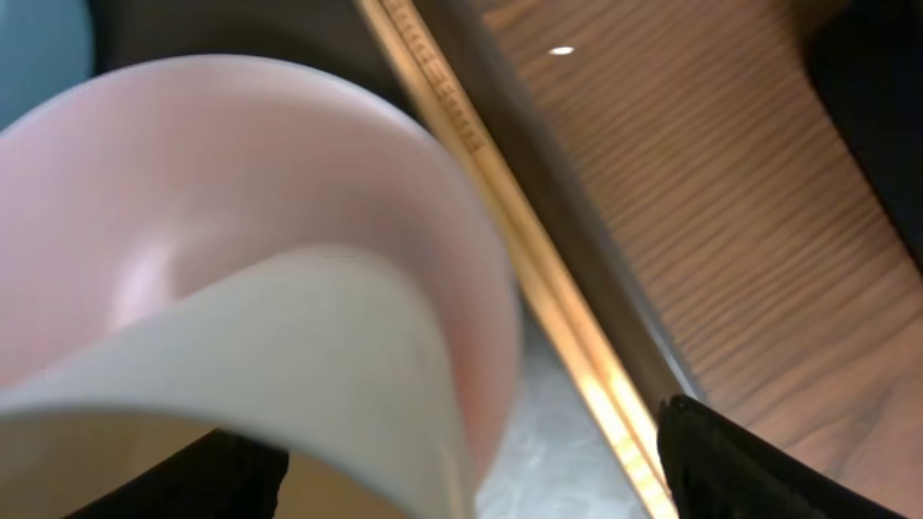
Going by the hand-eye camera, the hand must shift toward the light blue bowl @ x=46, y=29 up.
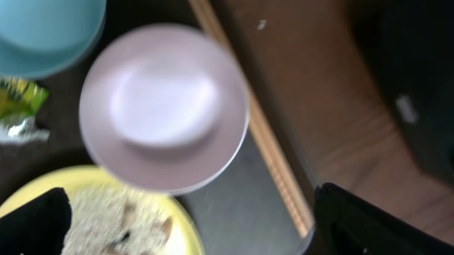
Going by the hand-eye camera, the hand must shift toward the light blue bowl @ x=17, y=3 up.
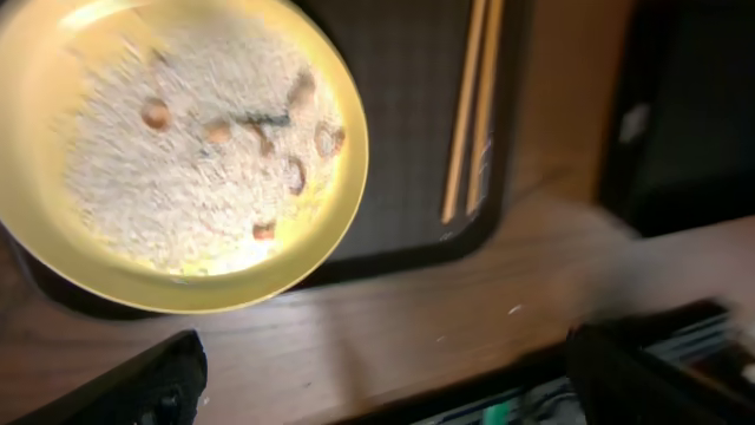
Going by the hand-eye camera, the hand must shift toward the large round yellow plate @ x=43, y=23 up.
